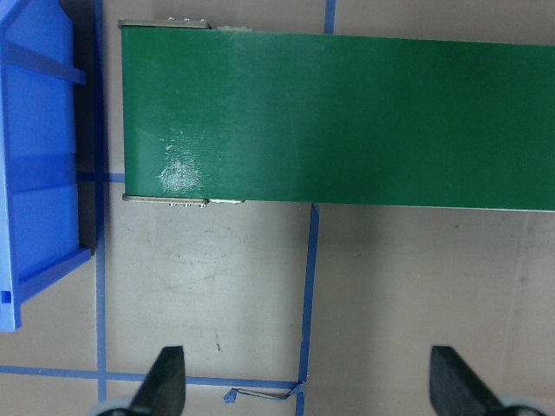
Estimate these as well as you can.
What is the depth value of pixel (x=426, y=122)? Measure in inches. 14.5 inches
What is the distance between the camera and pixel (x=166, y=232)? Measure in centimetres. 45.2 centimetres
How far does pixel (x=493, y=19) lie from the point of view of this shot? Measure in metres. 0.418 metres
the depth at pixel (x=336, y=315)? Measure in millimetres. 469 millimetres
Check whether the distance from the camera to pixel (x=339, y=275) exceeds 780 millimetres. no
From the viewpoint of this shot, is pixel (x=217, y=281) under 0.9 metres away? yes
